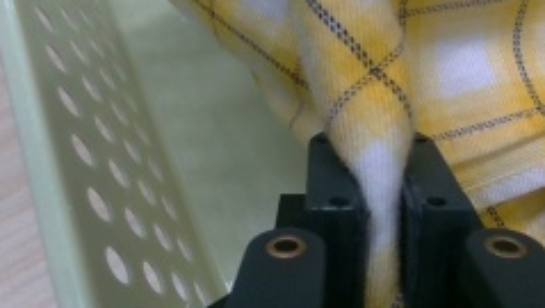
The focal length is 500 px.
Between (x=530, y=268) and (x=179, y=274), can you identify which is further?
(x=179, y=274)

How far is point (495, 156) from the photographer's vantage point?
111 mm

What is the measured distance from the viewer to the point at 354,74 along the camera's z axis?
8.4 cm

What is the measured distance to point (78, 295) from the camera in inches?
3.58

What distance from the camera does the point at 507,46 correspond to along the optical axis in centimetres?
11.6

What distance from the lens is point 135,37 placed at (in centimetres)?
22.3

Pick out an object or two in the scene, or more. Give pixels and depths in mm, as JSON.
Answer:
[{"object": "basket floor", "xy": [222, 133], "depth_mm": 194}]

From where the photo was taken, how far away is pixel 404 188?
0.274ft

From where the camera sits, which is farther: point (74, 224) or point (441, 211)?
point (74, 224)

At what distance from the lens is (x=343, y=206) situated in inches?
3.02

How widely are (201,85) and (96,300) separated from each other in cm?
12.7

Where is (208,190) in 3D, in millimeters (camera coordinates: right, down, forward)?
(-22, 13, 184)

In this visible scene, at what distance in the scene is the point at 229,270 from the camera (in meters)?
0.171

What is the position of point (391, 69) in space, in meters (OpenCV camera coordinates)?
(0.021, -0.015, 0.085)

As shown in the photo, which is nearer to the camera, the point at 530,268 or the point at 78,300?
the point at 530,268

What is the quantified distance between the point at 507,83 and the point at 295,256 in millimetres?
78

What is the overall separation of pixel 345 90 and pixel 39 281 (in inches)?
5.80

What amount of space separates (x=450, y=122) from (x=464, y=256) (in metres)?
0.050
